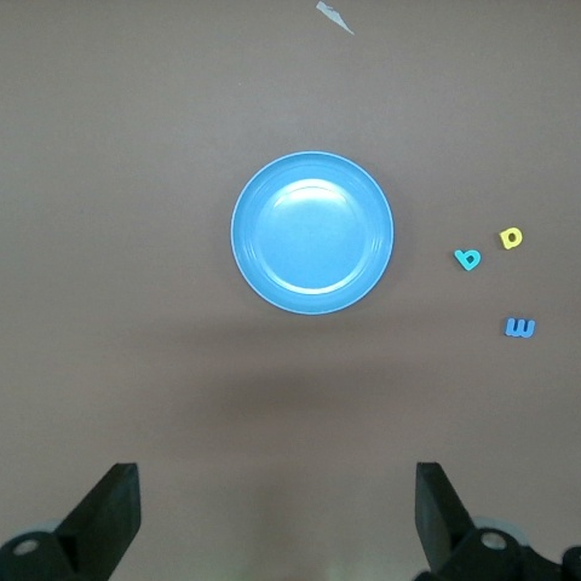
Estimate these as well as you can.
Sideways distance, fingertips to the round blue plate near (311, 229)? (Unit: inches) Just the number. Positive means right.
0.5
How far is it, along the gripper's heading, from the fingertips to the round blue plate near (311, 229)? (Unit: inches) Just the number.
17.1
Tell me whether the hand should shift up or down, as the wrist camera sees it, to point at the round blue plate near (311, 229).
up
